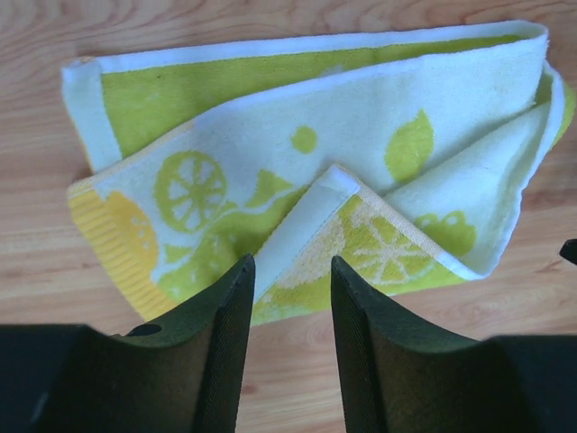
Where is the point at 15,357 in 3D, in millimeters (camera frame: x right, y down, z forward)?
(-25, 13, 32)

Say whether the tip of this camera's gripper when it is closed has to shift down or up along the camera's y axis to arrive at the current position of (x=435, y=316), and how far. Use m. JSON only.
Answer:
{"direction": "down", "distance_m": 0.057}

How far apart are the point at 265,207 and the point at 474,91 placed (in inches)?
4.79

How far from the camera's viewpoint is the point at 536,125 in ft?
0.591

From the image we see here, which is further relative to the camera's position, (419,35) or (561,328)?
(561,328)

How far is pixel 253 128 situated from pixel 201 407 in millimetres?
128

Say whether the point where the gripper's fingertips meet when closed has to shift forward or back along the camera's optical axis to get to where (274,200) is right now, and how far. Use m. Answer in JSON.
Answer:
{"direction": "forward", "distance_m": 0.036}

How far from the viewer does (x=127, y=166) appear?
165 millimetres

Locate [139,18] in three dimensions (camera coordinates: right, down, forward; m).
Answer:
(-0.066, -0.085, 0.148)

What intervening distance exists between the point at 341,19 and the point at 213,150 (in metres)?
0.085

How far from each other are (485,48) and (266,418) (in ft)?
1.023

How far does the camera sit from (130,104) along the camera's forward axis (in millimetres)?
155

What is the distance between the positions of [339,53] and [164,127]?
8.9cm

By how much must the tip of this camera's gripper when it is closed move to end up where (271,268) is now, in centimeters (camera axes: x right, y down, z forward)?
(-1.1, 0.7, 4.5)

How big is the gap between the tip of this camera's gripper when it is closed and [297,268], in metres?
0.049

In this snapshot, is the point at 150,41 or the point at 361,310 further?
the point at 150,41

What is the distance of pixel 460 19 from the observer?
173 mm

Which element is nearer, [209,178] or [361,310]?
[361,310]

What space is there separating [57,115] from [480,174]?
213 millimetres

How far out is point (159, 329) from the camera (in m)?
0.074

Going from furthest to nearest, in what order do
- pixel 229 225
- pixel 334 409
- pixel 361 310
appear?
pixel 334 409 → pixel 229 225 → pixel 361 310

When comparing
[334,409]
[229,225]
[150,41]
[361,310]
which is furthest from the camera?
[334,409]

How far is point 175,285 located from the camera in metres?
0.183

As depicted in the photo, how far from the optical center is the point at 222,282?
0.111 metres

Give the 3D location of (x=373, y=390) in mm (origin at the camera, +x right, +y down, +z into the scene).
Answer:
(16, 34, 69)

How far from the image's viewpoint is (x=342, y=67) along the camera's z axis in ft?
0.551

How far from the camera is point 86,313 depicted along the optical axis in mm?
215
